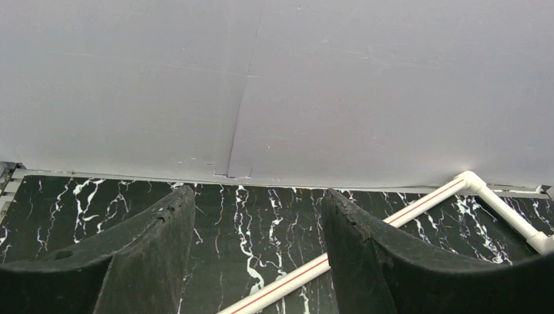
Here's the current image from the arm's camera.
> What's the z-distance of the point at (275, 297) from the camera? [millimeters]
485 mm.
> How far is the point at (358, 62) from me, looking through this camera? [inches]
19.1 in.
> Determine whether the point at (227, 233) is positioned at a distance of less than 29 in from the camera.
Yes.
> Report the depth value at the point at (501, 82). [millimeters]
552 mm.
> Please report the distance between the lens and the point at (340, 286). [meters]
0.116 m.
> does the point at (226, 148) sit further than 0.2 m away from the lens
Yes.
